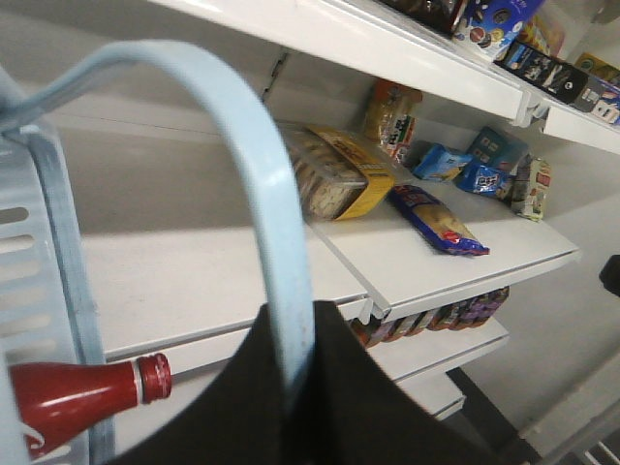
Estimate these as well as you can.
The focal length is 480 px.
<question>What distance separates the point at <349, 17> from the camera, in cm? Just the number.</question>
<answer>28.2</answer>
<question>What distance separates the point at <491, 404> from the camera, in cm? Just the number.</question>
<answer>160.8</answer>
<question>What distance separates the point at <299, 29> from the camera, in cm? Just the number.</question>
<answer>26.2</answer>
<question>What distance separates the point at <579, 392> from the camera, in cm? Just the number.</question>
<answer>141.2</answer>
